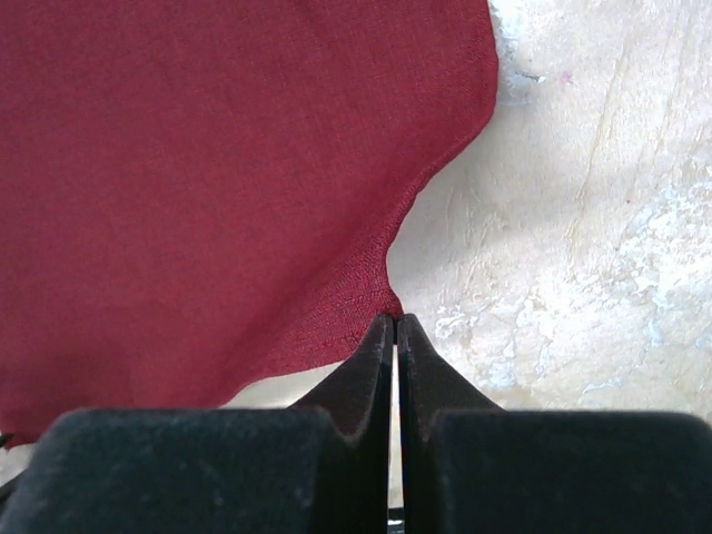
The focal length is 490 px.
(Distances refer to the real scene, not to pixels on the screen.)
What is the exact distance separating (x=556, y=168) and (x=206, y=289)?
0.772 feet

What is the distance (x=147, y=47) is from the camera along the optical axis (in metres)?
0.298

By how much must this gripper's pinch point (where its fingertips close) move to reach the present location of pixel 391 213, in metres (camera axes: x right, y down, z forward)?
(0.008, -0.048, 0.120)

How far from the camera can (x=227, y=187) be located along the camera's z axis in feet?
1.014

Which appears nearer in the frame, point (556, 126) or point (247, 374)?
point (556, 126)

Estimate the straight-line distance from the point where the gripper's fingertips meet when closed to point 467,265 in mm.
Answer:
132

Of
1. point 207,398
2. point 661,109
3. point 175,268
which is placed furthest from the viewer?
point 207,398

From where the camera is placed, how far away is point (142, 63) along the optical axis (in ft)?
0.995

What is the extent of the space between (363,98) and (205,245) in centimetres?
14.3

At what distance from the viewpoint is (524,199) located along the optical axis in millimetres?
249

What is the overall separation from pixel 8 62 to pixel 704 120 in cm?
41.1

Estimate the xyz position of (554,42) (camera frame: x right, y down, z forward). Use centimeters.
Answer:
(9.5, -10.7, 22.3)

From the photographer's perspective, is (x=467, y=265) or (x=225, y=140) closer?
(x=467, y=265)

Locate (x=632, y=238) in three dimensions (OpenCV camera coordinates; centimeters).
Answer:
(14.2, -1.5, 23.5)

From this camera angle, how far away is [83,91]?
32.3 centimetres

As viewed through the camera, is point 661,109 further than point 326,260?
No

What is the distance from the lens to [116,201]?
0.341m

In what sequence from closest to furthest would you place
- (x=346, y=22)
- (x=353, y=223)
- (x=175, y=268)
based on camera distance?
(x=346, y=22), (x=353, y=223), (x=175, y=268)

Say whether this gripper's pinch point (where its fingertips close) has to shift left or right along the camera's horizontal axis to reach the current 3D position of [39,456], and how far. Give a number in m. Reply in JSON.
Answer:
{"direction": "left", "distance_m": 0.034}

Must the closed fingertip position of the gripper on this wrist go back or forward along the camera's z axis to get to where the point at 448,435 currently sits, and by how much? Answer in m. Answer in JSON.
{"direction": "back", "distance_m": 0.115}

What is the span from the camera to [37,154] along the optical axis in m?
0.351

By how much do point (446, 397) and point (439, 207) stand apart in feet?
0.637

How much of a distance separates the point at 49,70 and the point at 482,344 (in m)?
0.323

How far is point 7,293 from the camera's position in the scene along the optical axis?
0.402 metres

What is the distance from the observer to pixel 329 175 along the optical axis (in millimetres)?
282

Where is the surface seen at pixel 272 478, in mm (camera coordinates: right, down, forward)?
(-5, 14, 32)

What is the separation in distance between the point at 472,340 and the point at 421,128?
0.410 ft
